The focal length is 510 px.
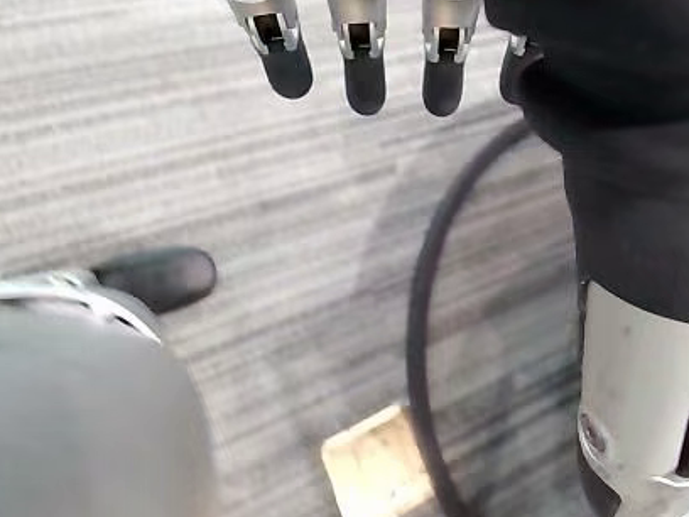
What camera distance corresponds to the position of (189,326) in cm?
53.7

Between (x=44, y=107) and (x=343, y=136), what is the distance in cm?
29.0

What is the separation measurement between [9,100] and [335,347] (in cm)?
39.5

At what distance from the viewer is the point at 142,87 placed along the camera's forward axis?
548 millimetres

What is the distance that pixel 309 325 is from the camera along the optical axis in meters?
0.554

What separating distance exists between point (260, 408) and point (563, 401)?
351 mm

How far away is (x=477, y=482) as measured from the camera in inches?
22.12

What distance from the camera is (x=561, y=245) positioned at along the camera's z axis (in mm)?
611

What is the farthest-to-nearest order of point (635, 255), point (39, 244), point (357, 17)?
point (39, 244) → point (357, 17) → point (635, 255)

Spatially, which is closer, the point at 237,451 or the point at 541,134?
the point at 541,134

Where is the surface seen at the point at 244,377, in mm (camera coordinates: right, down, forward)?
(-99, 120, 541)

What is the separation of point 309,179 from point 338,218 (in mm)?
53

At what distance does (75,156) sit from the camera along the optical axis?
1.747ft

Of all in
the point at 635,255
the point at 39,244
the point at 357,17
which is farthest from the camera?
the point at 39,244

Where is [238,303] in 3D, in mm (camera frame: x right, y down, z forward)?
(-106, 45, 546)

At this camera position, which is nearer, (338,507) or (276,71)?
(276,71)

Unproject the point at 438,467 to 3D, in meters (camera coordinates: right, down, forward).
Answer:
(0.104, 0.227, 0.556)

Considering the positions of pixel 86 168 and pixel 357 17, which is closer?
pixel 357 17

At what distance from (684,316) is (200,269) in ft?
1.639

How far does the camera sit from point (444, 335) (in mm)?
572

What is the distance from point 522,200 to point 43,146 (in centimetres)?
51.4

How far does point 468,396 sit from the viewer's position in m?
0.570

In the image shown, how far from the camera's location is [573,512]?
1.903 feet
